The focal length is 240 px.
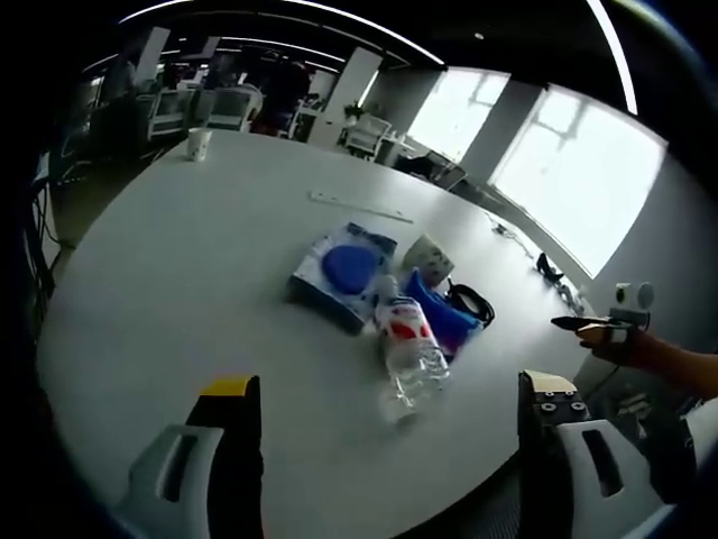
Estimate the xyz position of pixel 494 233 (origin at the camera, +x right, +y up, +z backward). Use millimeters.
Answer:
(564, 220, -1087)

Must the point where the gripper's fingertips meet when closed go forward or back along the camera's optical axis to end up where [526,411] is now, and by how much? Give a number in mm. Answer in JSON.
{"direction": "back", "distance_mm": 53}

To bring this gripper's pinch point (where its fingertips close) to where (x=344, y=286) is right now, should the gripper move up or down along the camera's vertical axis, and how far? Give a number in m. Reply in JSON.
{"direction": "up", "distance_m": 0.037}

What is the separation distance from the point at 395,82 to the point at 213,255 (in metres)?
6.09

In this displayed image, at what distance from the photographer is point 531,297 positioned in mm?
669

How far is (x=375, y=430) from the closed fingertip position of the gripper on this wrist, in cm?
11.9

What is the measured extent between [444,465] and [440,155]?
119.63 inches

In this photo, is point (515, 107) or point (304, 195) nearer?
point (304, 195)

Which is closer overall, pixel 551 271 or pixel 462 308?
pixel 462 308

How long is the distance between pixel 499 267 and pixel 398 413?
2.109 ft

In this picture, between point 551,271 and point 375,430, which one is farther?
point 551,271

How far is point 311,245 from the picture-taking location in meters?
0.37

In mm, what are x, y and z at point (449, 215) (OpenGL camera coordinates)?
(272, 250, -913)

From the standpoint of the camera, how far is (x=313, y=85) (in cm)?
399.1

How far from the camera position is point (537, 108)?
200.3 centimetres

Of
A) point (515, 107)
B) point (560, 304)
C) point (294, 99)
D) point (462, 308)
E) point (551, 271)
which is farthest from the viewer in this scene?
point (515, 107)

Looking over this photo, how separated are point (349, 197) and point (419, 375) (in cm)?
49.6

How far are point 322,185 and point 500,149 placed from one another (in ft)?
9.63

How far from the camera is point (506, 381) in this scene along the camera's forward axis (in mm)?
321

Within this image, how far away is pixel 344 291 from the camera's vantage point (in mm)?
314

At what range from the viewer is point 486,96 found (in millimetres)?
2599

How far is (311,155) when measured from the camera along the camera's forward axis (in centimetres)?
76.6

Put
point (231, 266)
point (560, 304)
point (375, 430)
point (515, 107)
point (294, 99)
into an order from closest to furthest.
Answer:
1. point (375, 430)
2. point (231, 266)
3. point (560, 304)
4. point (294, 99)
5. point (515, 107)

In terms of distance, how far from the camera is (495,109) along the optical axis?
8.079 feet

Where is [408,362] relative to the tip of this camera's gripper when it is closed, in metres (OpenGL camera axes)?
(0.029, -0.035, -0.102)

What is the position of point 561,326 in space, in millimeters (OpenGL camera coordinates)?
(324, -89, -333)

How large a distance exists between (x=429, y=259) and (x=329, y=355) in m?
0.25
